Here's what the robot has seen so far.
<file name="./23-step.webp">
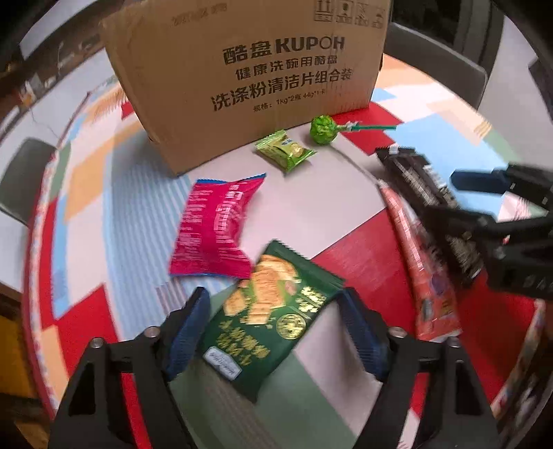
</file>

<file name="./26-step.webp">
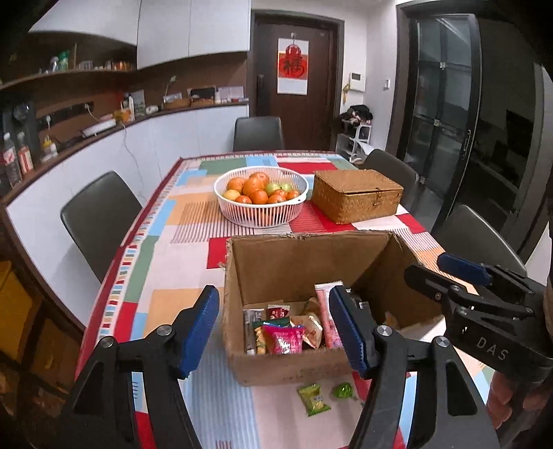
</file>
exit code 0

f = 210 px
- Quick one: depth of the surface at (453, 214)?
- The camera is 51.6 cm from the surface at (453, 214).
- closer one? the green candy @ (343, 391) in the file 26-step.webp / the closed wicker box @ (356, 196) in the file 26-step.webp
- The green candy, I think.
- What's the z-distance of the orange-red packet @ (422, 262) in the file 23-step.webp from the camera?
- Depth: 11.2 cm.
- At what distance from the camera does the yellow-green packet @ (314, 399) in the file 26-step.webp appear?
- 21.3 cm, roughly.
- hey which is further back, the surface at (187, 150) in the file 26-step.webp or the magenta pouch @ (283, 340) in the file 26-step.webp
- The more distant is the surface at (187, 150) in the file 26-step.webp.
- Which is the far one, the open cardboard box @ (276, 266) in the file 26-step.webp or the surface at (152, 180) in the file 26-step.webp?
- That's the surface at (152, 180) in the file 26-step.webp.
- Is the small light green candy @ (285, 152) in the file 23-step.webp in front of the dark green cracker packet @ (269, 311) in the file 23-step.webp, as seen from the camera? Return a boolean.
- false
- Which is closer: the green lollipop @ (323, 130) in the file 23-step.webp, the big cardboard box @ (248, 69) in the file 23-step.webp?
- The big cardboard box, it seems.
